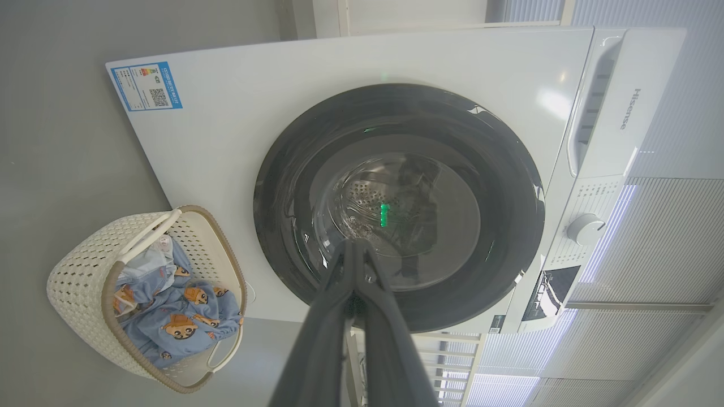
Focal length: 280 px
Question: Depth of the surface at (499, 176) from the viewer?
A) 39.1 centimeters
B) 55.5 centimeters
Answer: A

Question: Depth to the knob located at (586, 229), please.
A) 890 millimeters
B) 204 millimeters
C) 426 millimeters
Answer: C

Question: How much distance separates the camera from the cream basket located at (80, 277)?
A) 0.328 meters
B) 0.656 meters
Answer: A

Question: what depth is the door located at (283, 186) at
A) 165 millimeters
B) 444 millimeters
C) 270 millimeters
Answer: B

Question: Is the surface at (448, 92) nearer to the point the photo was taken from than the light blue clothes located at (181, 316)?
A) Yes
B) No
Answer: A

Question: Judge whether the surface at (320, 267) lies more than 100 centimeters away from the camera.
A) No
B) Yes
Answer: A

